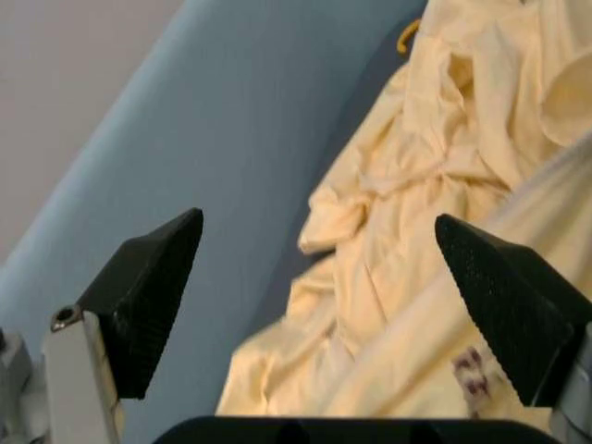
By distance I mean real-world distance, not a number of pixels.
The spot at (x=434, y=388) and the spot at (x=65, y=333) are 22.0 centimeters apart.
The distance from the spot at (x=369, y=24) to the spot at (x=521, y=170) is 61.1 centimeters.
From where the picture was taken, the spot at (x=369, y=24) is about 76.2 centimeters away.
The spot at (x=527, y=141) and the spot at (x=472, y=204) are 6.0 centimeters apart.
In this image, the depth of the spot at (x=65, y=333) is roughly 7.1 centimeters.
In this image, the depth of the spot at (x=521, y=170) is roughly 25.7 centimeters.
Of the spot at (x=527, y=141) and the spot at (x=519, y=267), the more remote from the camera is the spot at (x=527, y=141).
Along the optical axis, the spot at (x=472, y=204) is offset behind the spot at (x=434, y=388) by 7.6 centimeters.
